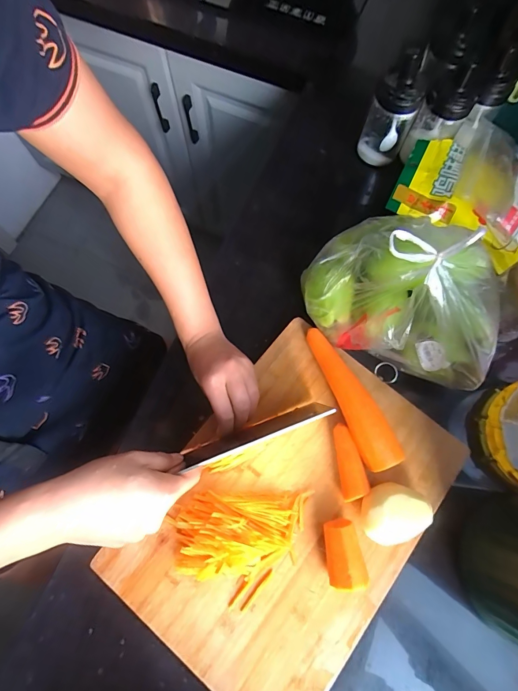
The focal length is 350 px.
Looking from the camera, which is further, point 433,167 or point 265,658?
point 433,167

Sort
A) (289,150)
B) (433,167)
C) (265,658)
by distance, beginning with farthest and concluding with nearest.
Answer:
(289,150) → (433,167) → (265,658)

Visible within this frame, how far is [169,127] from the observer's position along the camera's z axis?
82.9 cm

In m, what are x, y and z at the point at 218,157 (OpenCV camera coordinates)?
(-0.097, -0.455, 0.860)

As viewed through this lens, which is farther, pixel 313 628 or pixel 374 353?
pixel 374 353

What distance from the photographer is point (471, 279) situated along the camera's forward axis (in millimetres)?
388

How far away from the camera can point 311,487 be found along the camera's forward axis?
404 millimetres

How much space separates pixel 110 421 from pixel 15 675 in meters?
0.289

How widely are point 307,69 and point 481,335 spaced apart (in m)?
0.575

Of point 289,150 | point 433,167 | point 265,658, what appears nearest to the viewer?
point 265,658

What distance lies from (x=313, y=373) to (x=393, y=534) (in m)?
0.195

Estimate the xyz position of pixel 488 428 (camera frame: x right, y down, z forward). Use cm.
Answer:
(29.4, 10.7, 44.1)

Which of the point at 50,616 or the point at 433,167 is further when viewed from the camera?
the point at 433,167

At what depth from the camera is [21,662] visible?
371 millimetres

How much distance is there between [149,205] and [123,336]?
260 mm

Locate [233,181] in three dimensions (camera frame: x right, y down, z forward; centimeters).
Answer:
(-6.5, -42.0, 91.0)

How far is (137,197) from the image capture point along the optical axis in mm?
349

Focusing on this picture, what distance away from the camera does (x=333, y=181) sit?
0.628 meters

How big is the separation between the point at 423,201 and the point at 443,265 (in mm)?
171

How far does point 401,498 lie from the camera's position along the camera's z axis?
36.7cm

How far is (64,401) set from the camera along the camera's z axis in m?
0.506

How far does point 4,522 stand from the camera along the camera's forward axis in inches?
9.60

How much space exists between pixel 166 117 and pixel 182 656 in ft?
3.134
